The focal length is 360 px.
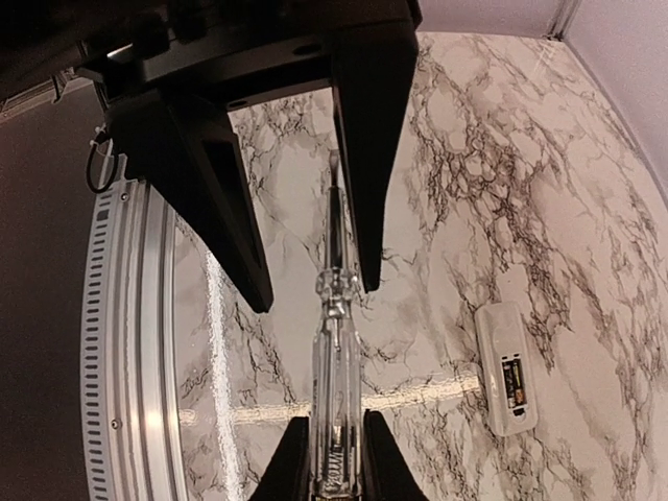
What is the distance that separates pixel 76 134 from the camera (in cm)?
46.8

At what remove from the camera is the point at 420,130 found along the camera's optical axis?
1.426ft

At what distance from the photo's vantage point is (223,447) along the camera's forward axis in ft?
0.985

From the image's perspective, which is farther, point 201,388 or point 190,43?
point 201,388

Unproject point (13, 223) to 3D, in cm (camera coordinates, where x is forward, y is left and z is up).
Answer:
(41.1, 48.5, 3.7)

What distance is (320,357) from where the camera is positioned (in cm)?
10.3

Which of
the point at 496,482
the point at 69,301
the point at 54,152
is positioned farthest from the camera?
the point at 54,152

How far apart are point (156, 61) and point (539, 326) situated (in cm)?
39.5

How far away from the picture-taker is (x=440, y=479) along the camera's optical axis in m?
0.281

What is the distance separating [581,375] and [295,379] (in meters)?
0.309

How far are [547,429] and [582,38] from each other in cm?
72.0

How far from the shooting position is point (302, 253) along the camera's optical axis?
1.234ft

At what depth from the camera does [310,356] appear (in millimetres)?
334

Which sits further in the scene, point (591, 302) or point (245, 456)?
point (591, 302)

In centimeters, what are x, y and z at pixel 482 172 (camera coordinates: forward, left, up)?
(40.8, -19.3, 9.2)

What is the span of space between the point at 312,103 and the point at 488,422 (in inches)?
17.15

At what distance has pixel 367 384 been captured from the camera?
1.053 ft

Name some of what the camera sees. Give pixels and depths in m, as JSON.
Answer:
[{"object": "white remote control", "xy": [505, 367], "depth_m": 0.301}, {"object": "screwdriver", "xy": [336, 344], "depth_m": 0.104}]
